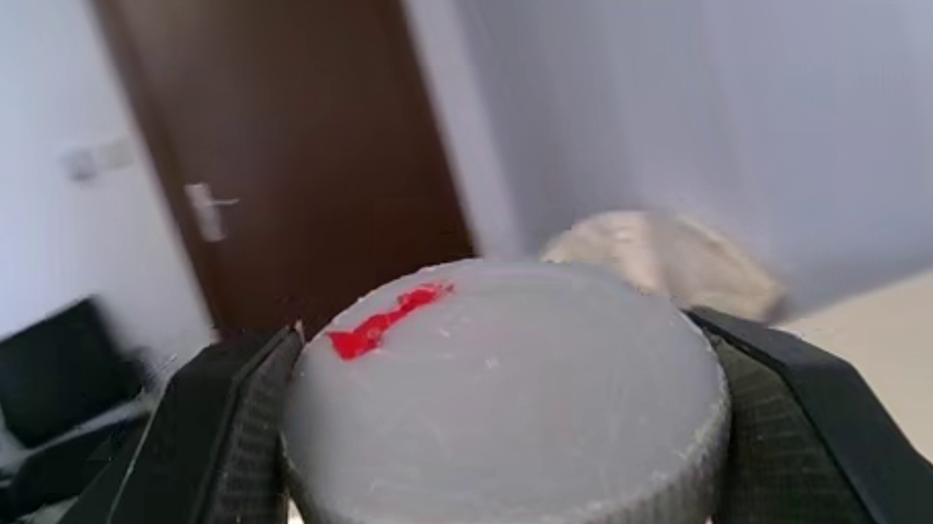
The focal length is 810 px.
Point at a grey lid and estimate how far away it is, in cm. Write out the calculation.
Position in the image: (514, 444)
Opposite edges: (285, 429), (725, 447)
Apparent span = √((725 - 285)² + (447 - 429)²) = 440 px
Actual span ≈ 4.6 cm
Distance from the camera = focal length · actual span / apparent span = 810 · 4.6 / 440 = 8.5 cm
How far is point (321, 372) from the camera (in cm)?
9.6
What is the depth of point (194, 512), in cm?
6.4
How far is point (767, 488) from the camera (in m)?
0.079
